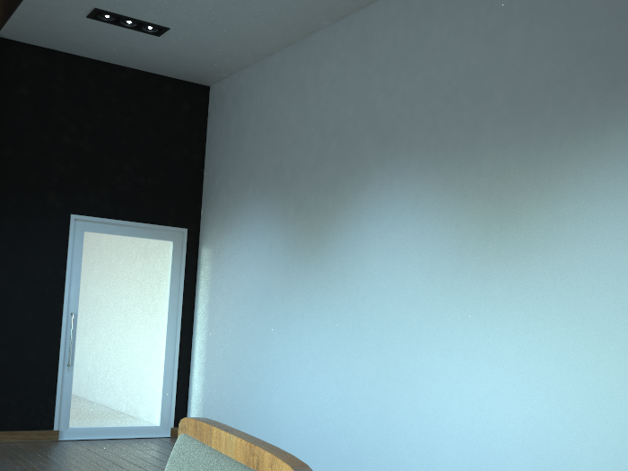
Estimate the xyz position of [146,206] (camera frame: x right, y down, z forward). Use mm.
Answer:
(-1698, -287, 8173)

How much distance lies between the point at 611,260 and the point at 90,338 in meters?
5.37

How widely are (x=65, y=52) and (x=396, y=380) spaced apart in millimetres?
4723

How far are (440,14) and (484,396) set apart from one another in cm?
257

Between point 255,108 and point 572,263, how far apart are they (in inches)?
165

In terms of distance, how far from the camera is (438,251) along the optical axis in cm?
518

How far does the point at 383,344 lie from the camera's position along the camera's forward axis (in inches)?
219

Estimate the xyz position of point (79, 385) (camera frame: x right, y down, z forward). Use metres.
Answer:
(-2.27, 1.45, 7.72)

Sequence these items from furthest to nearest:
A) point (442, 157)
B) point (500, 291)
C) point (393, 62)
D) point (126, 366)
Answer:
point (126, 366) → point (393, 62) → point (442, 157) → point (500, 291)

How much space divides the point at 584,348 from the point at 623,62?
1.50 meters

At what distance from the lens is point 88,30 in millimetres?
7219

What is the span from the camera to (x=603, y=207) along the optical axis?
4.11 meters

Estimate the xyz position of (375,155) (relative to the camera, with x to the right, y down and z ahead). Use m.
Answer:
(0.46, -0.59, 5.90)

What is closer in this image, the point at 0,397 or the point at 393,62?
the point at 393,62

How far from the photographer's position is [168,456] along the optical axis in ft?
23.0

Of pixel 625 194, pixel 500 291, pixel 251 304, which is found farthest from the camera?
pixel 251 304

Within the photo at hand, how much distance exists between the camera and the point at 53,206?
7684 millimetres

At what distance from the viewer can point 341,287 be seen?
6.09 meters

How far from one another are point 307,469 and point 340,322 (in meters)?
5.37

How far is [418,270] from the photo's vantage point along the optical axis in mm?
5327

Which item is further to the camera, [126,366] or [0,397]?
[126,366]

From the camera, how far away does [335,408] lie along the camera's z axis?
19.6ft

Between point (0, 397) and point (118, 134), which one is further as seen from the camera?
point (118, 134)
